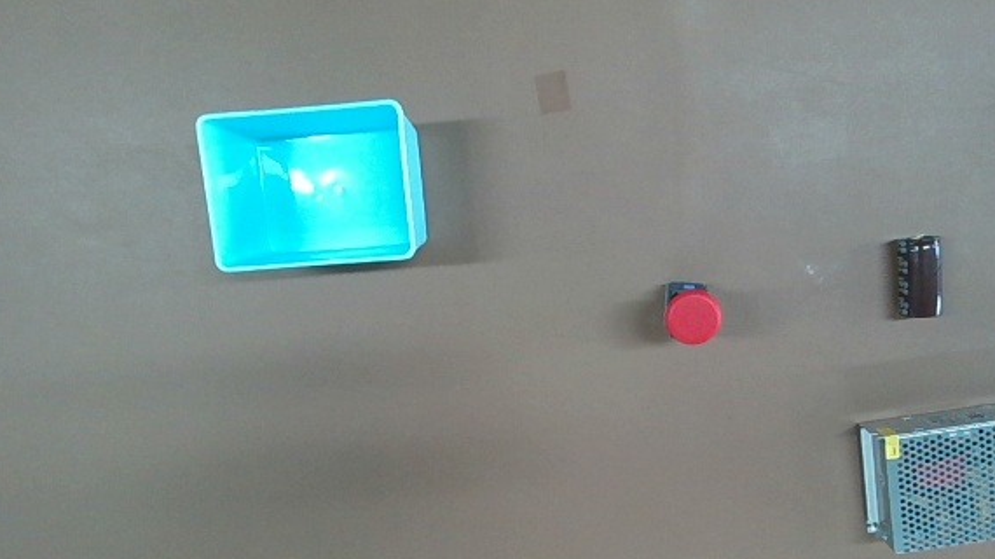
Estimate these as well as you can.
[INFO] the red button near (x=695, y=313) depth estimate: 469 mm
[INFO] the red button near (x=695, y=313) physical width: 39 mm
